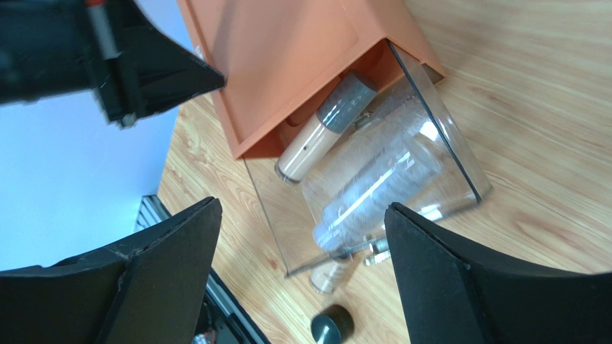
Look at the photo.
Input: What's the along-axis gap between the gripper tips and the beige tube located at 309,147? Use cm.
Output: Roughly 10.1 cm
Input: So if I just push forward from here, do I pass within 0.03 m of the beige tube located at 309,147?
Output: No
